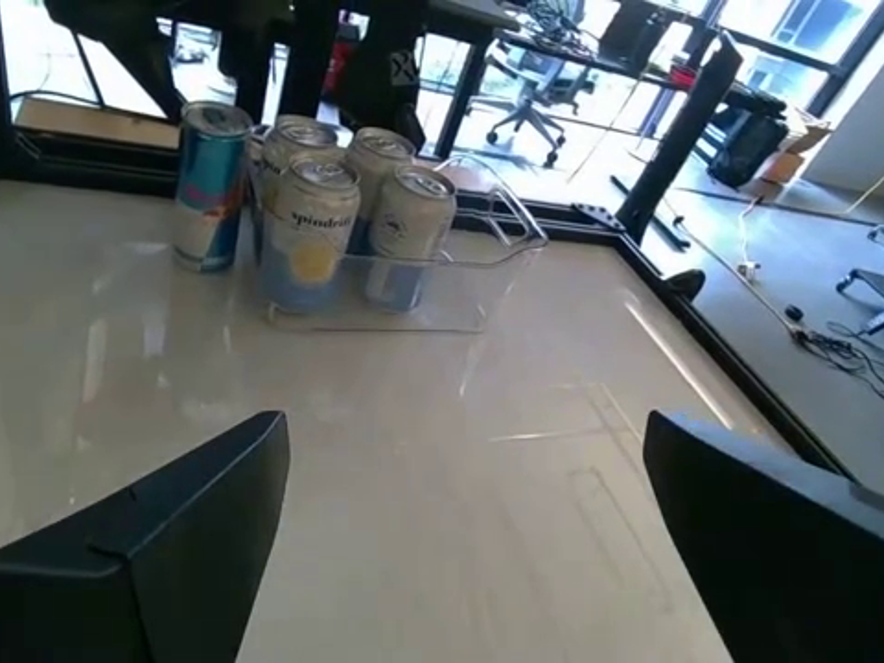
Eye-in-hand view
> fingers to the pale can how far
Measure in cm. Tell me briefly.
Straight-line range from the fingertips to the pale can: 36.6 centimetres.
